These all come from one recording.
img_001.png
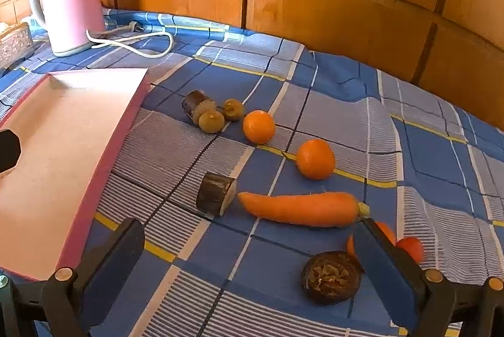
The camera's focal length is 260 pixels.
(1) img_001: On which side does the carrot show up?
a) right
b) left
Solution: a
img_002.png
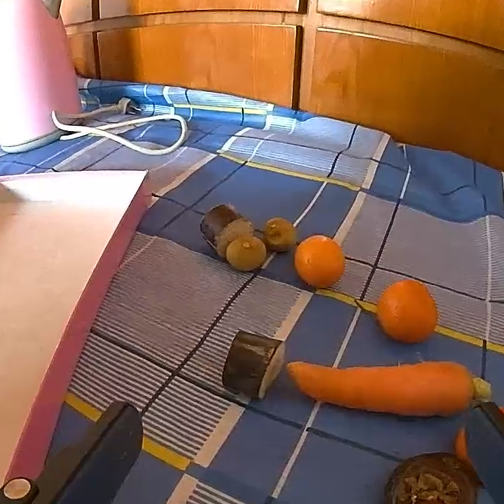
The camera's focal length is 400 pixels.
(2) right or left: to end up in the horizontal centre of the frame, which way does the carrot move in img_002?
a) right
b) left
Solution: b
